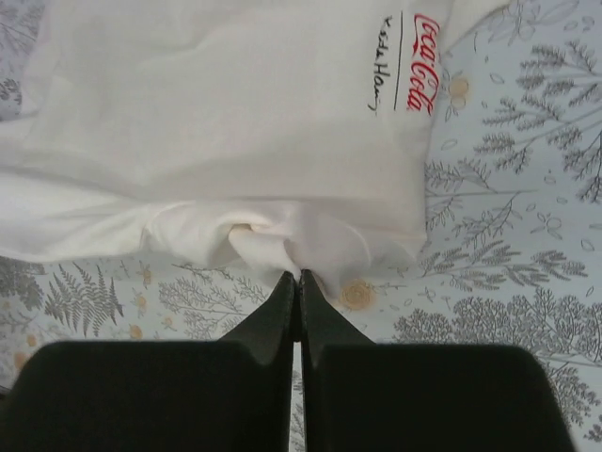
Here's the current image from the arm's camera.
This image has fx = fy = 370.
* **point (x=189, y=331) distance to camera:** 40 centimetres.
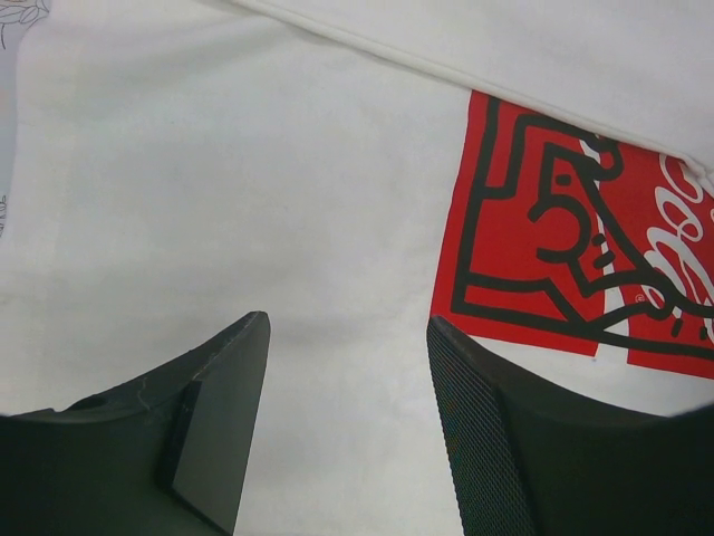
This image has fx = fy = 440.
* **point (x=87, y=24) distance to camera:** 21 centimetres.
